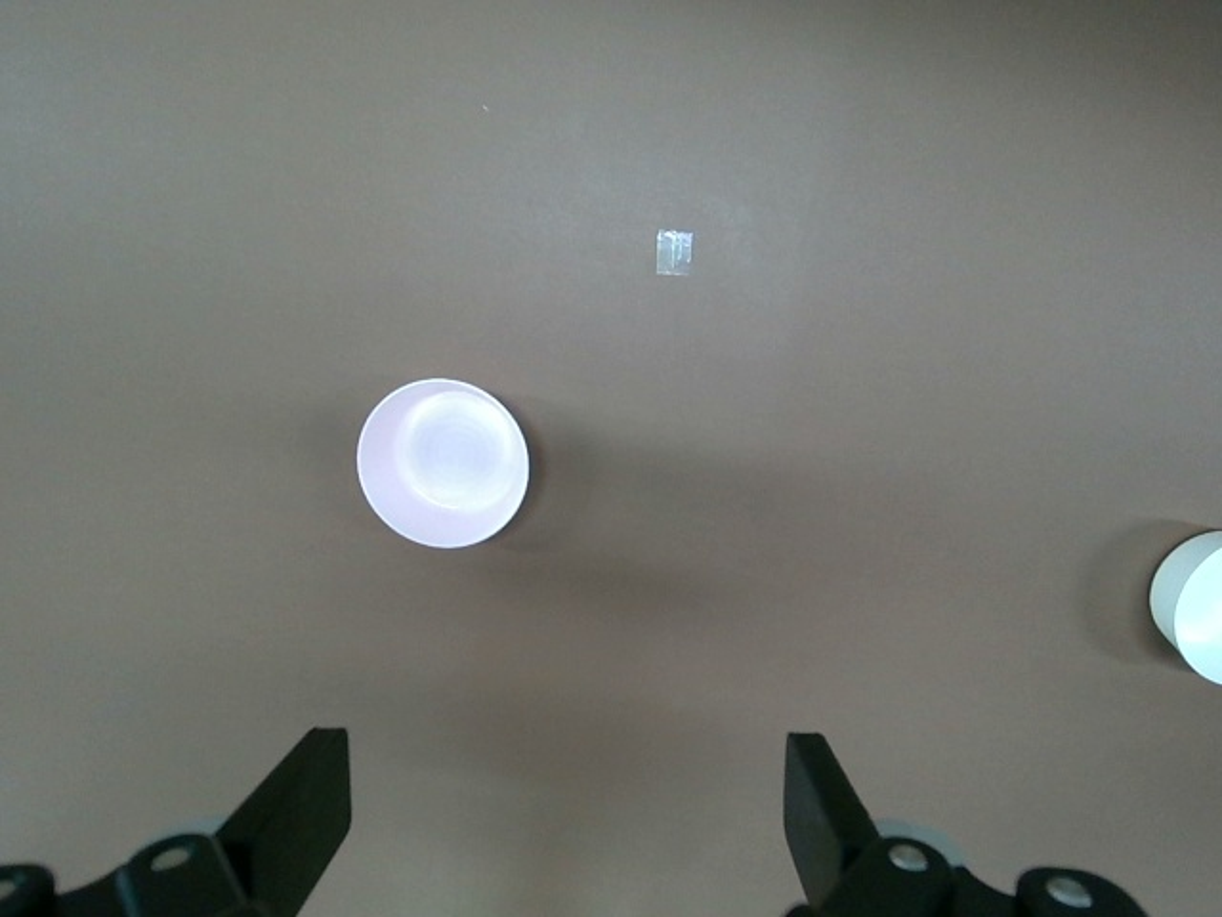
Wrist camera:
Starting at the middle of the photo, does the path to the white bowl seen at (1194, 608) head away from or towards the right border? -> towards
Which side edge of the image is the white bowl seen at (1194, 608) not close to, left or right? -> left
